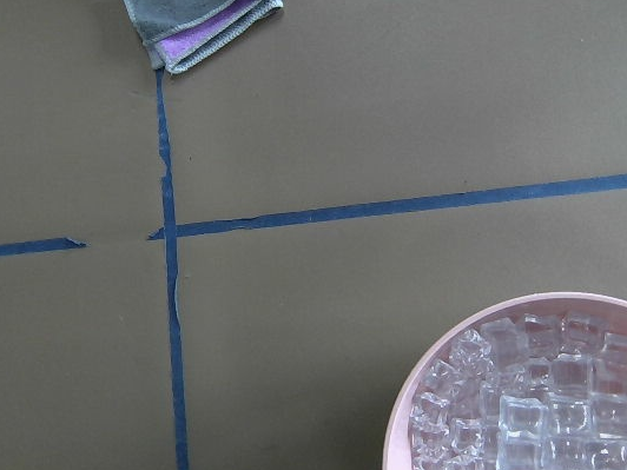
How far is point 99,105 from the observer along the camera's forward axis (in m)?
0.461

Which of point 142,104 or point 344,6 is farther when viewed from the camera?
point 142,104

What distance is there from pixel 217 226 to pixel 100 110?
14.4 cm

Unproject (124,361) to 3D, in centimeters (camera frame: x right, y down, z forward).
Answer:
(-15.1, 10.1, 44.3)

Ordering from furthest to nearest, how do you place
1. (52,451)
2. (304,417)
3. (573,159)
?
1. (52,451)
2. (304,417)
3. (573,159)

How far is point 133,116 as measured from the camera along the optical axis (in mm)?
454

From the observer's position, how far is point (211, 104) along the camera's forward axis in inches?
17.40

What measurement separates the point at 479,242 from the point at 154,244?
0.254 m

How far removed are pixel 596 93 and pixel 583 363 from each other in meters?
0.194

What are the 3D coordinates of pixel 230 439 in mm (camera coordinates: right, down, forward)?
(-63, 157, 424)

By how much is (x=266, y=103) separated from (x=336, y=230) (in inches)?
4.60

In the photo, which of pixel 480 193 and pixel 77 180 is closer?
pixel 480 193

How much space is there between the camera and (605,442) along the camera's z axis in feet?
1.055

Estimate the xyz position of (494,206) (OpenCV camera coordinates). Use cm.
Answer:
(13.3, -2.1, 39.7)

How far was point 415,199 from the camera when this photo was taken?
408mm

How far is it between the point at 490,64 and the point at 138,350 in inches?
13.89

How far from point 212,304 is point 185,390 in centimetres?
7.0

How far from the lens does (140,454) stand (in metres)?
0.437

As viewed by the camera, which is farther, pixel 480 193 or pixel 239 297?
pixel 239 297

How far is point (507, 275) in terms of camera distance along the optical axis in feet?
1.288

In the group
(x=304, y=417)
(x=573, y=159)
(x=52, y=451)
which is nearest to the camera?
(x=573, y=159)

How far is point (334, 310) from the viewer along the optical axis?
1.360ft

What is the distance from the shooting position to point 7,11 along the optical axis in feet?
1.585
